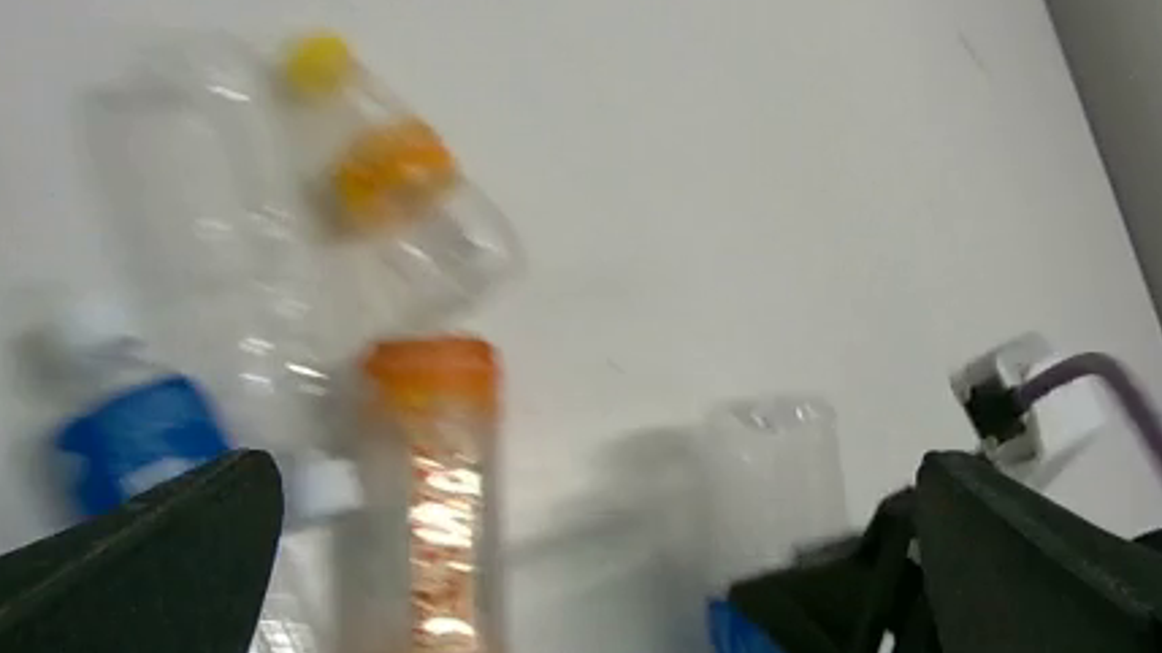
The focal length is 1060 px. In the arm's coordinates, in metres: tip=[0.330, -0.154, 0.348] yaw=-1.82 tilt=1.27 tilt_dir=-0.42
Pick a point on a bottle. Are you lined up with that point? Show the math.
Bottle: pixel (421, 597)
Where the gripper would land if lowered straight down: (237, 643)
Gap right in the image ~ 0.063 m
Gap up in the image ~ 0.017 m
Image right, in the arm's axes = (cos(yaw), sin(yaw)) = (cos(-1.82), sin(-1.82)) = (-0.247, -0.969)
Image up, in the arm's axes = (-sin(yaw), cos(yaw)) = (0.969, -0.247)
Move = gap right * image right + gap up * image up = 0.063 * (-0.247, -0.969) + 0.017 * (0.969, -0.247) = (0.001, -0.065) m
Goal = tip + move = (0.330, -0.154) + (0.001, -0.065) = (0.331, -0.219) m
Distance to move = sqrt(0.001**2 + (-0.065)**2) = 0.065 m
Lined up (within 0.02 m)? 0.065 >= 0.02, so no
